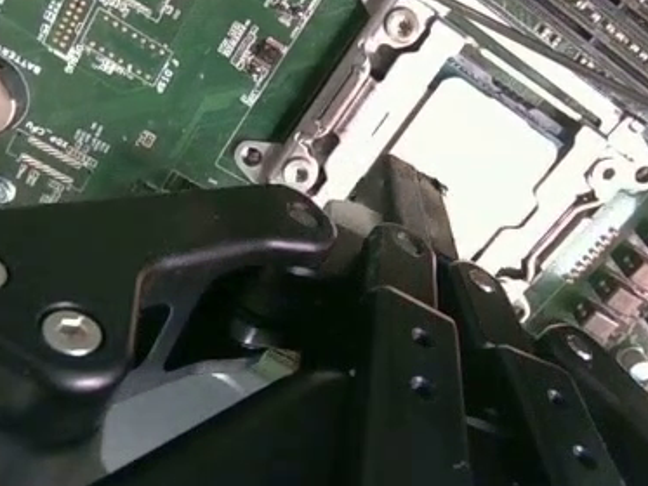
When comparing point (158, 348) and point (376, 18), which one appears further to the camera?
point (376, 18)

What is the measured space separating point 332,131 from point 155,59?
0.049 m

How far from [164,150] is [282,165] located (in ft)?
0.108

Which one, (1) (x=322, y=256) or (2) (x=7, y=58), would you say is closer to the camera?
(1) (x=322, y=256)

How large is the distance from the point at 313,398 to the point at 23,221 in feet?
0.132

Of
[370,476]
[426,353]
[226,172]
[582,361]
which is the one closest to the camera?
[370,476]

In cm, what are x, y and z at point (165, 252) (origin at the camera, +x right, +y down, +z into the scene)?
(-2.0, 0.1, 8.9)

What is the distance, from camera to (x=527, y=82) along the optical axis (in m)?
0.173

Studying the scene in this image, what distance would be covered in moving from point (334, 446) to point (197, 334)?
34 mm

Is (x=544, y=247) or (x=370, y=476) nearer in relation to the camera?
(x=370, y=476)

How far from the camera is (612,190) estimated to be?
0.189 m

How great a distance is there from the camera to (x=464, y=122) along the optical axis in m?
0.176

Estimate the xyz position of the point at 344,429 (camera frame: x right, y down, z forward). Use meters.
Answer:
(0.002, 0.021, 0.078)

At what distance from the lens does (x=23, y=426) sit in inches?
2.70

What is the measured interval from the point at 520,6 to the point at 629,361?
0.121 meters

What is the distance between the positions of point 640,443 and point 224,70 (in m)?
0.130

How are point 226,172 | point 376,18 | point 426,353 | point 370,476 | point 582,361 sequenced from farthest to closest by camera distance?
point 226,172 → point 376,18 → point 582,361 → point 426,353 → point 370,476

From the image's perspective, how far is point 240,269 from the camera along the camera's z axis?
0.336ft

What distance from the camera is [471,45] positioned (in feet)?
0.564

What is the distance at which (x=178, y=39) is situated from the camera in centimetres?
17.4

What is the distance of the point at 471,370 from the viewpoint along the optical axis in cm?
10.3

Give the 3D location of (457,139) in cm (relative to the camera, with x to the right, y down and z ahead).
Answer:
(3.5, -2.7, 17.9)

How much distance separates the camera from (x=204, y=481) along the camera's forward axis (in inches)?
2.65
